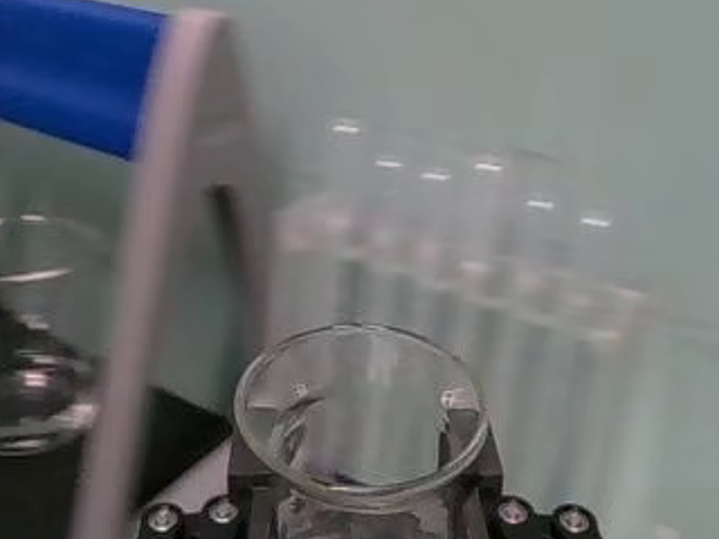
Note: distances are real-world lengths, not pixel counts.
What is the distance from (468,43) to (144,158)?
0.157m

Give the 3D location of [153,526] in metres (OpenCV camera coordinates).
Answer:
(-0.032, 0.040, 0.143)

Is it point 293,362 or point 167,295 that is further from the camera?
point 167,295

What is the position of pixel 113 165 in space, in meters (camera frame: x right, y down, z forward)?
(-0.160, -0.068, 0.567)

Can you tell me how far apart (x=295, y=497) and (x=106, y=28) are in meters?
0.309

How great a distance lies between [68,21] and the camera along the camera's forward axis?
16.14 inches

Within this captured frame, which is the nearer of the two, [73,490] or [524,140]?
[524,140]

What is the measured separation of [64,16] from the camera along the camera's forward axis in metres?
0.411

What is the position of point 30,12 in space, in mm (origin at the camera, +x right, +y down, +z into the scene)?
(-164, -128, 423)

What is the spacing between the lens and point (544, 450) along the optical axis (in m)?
0.452

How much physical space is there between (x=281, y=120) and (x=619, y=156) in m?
0.183

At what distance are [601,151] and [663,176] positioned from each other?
0.028 meters

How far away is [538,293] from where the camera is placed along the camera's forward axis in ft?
1.200

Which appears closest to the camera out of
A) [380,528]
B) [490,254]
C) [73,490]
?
[380,528]

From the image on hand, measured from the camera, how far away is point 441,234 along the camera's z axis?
385mm

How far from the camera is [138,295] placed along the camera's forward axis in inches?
15.40

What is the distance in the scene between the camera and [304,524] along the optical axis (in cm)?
15.0

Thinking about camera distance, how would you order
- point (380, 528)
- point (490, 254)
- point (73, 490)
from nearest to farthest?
point (380, 528) → point (490, 254) → point (73, 490)

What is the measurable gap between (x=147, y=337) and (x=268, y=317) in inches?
4.00

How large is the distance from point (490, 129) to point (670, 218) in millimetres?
89

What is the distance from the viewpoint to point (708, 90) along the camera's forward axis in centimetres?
35.6

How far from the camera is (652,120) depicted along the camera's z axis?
0.372 metres

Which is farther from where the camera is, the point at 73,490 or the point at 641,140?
the point at 73,490
